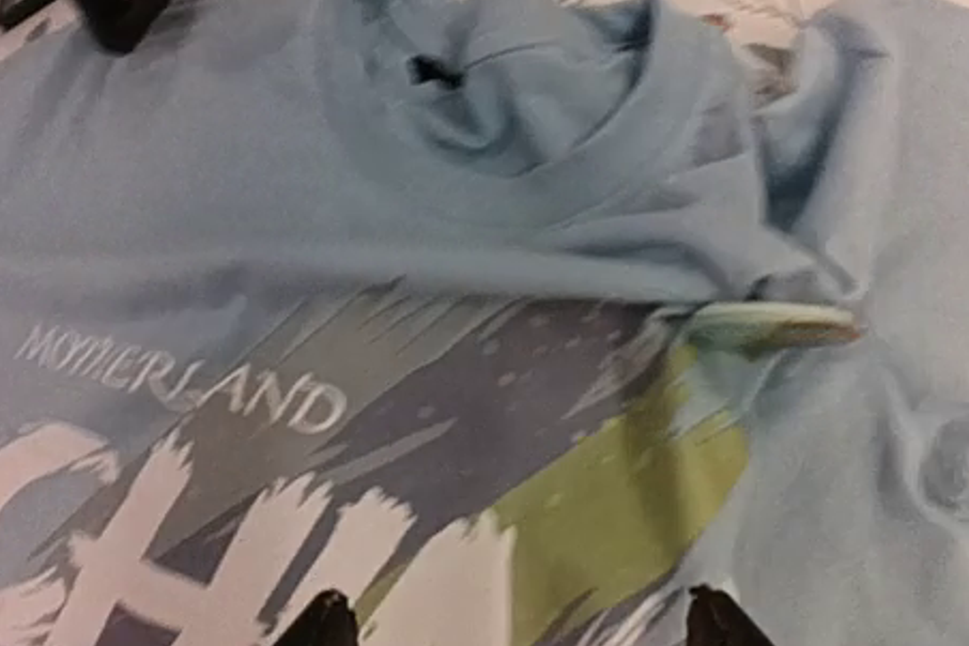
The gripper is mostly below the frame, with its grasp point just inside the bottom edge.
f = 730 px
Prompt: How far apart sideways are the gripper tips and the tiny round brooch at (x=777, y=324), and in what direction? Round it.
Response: right: 7cm

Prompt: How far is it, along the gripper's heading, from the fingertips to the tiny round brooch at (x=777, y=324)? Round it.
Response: 10cm

